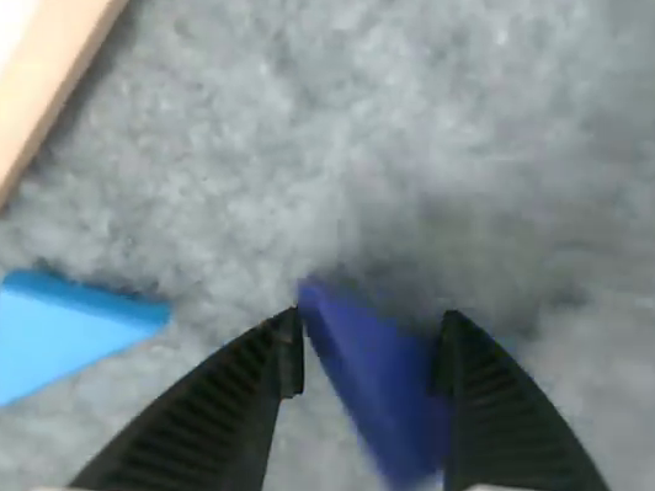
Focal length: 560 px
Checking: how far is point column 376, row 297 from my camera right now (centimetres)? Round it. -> About 12 centimetres.
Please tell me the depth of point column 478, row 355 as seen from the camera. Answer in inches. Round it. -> It's roughly 4 inches from the lens.
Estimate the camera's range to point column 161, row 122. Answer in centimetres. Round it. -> Close to 11 centimetres.
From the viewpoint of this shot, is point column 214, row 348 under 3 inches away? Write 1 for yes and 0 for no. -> 0
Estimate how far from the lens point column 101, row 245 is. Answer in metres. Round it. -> The depth is 0.12 metres.
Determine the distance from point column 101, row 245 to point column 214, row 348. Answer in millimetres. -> Around 34 millimetres.
